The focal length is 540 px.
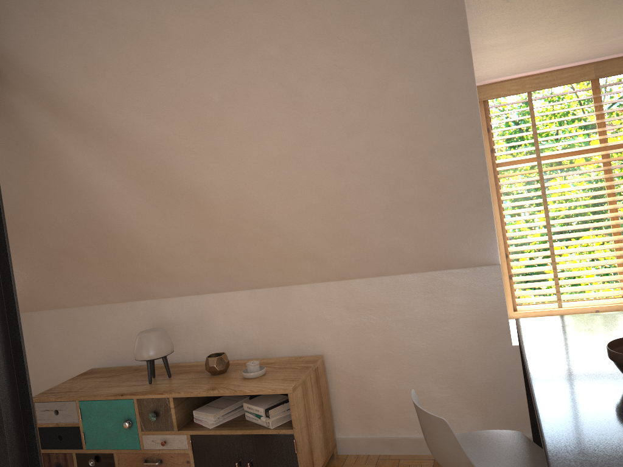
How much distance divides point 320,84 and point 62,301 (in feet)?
9.20

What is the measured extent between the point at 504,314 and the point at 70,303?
9.68ft

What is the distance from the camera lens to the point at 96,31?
2.00 metres

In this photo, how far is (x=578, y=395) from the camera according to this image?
5.00 feet

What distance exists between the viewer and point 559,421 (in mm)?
1386

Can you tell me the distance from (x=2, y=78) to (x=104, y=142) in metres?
0.47

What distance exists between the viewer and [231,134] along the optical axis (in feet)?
7.78

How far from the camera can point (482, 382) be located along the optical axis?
3089mm

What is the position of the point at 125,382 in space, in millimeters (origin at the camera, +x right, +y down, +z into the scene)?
(-1171, 1082, 3385)

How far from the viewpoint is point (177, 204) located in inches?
111

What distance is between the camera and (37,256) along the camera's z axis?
133 inches

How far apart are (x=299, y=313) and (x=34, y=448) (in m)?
1.68

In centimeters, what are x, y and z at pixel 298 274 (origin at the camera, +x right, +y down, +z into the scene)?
(-8, 39, 330)

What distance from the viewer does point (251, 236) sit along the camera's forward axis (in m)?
3.01

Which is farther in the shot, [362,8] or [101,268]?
[101,268]

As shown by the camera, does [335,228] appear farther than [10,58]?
Yes

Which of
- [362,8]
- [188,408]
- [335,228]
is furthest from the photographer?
[188,408]

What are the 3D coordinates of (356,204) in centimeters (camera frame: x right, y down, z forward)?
(22, -3, 270)

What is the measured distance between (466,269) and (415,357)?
611mm

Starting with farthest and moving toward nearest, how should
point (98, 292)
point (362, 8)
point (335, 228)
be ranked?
point (98, 292) → point (335, 228) → point (362, 8)

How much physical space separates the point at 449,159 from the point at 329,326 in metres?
1.44

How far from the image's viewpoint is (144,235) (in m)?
3.09

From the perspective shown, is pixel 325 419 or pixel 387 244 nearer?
pixel 387 244
